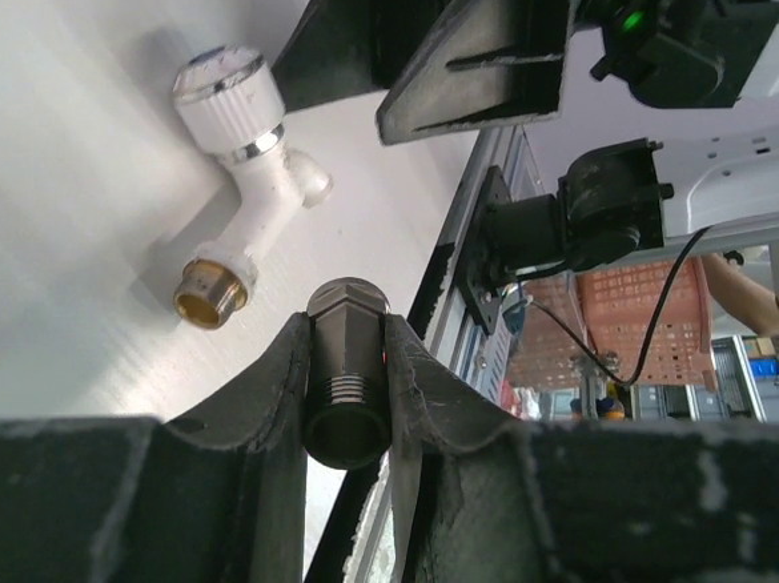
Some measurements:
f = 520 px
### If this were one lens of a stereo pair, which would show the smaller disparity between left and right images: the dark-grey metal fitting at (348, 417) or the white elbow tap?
the white elbow tap

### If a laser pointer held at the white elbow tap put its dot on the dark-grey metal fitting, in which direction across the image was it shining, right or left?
right

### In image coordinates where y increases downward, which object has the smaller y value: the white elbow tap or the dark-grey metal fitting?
the white elbow tap

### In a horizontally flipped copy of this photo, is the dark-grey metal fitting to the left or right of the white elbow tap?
left

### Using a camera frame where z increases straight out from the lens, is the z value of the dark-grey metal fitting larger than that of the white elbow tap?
no

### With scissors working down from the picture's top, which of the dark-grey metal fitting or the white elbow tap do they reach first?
the white elbow tap

